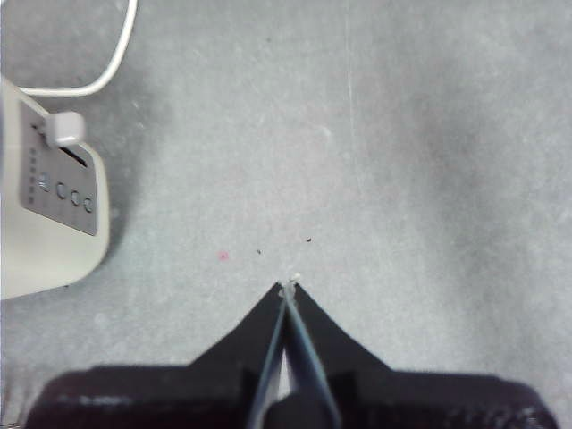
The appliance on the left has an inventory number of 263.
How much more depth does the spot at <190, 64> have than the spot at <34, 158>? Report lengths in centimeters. 17.6 centimeters
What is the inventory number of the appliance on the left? Its inventory number is 263.
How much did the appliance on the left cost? Can't tell from the photo
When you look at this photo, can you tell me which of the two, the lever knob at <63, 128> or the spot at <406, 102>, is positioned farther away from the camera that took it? the spot at <406, 102>
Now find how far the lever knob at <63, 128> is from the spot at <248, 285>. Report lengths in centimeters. 21.1 centimeters
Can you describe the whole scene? A pale appliance that looks like a toaster sits at the left edge of a grey surface, with a white cord near it. The middle of the surface is mostly empty apart from a few small specks. A dark gripper reaches in from the bottom.
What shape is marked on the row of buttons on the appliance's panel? Circles
